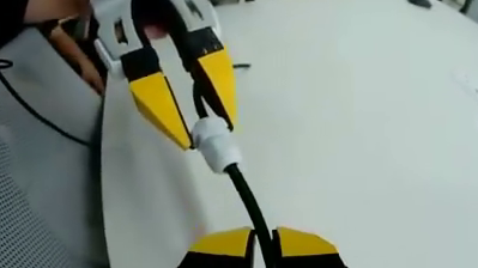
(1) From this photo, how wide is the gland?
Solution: 0.019 meters
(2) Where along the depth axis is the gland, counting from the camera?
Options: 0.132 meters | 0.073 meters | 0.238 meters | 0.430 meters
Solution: 0.132 meters
